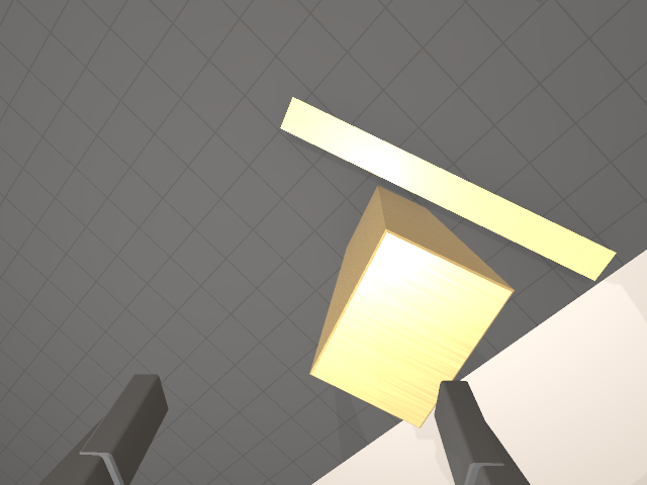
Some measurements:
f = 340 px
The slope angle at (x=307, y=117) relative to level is 0 deg.
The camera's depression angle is 74 deg.
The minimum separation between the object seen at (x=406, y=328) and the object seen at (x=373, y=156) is 0.7 centimetres.
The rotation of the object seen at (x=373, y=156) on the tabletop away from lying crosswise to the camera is 25 deg.
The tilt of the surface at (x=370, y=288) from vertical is 90 deg.
